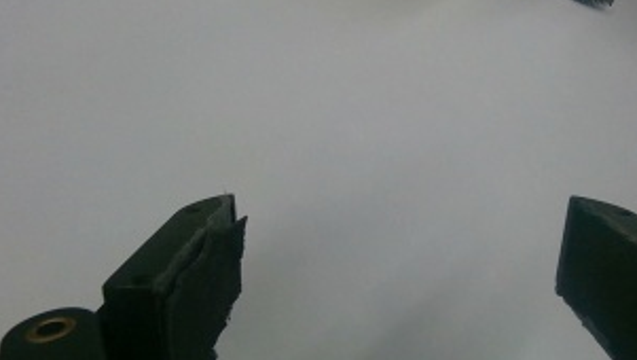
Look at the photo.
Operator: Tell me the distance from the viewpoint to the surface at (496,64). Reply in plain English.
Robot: The surface at (496,64) has a depth from the camera of 26.4 cm.
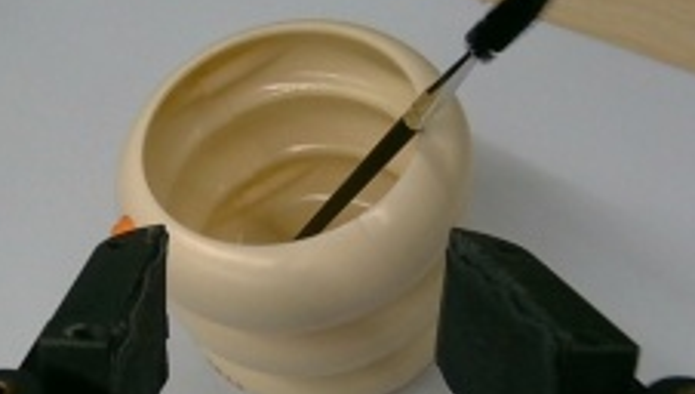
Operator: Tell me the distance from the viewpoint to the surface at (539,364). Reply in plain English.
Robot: The surface at (539,364) has a depth from the camera of 7.6 cm.
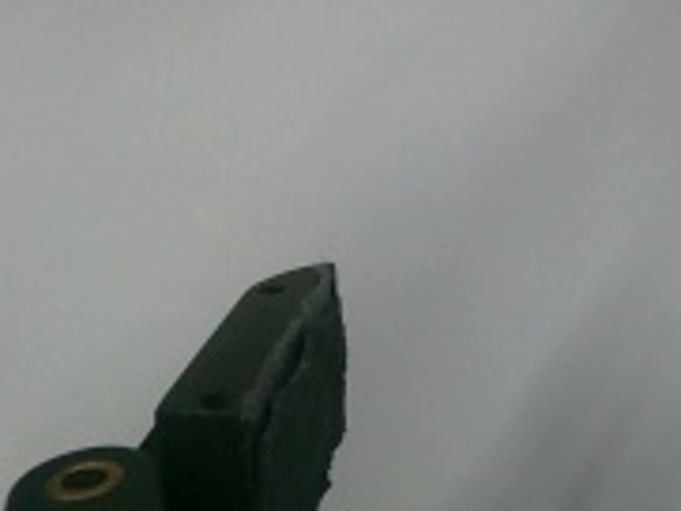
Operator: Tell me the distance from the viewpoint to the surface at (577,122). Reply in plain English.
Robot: The surface at (577,122) has a depth from the camera of 20.6 cm.
